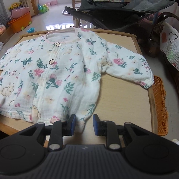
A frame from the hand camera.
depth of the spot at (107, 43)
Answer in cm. It's 27 centimetres away.
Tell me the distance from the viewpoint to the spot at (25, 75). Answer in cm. It's roughly 20 centimetres from the lens.
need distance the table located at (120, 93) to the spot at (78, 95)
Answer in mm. 83 millimetres
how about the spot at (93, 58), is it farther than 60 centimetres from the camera no
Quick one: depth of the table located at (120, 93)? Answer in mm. 195 millimetres, roughly.
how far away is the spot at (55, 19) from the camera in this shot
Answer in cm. 161 centimetres, roughly.
